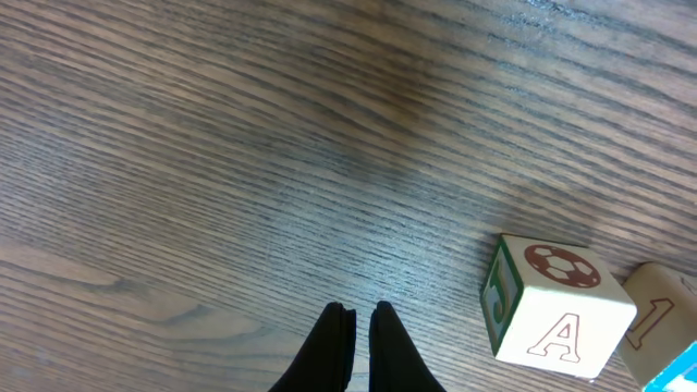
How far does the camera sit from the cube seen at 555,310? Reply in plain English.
Somewhere near 3.8 inches.

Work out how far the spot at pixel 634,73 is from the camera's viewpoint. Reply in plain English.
That's 3.8 inches.

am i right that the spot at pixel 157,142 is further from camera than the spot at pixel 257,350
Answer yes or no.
No.

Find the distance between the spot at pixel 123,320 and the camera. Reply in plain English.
Depth: 6.8 inches.

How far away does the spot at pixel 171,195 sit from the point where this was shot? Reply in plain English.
Maybe 5.4 inches.

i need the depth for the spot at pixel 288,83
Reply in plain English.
About 4.4 inches.

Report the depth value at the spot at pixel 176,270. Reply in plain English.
I'd say 6.0 inches.

